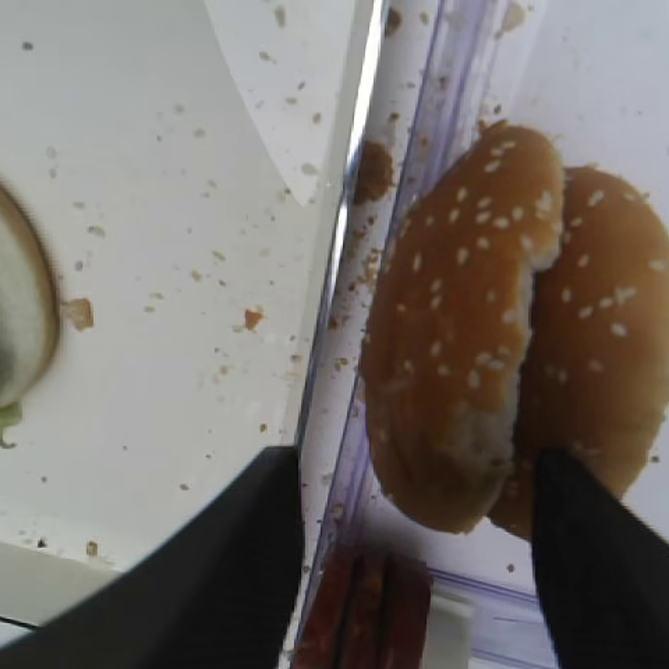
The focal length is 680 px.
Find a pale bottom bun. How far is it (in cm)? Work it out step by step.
Pixel: (14, 324)
Opposite edges: (13, 204), (13, 402)
Span in pixels = 402 - 204 = 198 px
Physical span ≈ 6.4 cm
Distance from the camera = focal length * physical span / span in pixels = 680 * 6.4 / 198 = 22.0 cm
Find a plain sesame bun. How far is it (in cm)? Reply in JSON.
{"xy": [448, 337], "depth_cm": 11.6}
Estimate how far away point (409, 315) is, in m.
0.126
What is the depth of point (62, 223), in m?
0.206
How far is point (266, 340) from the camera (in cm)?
21.6
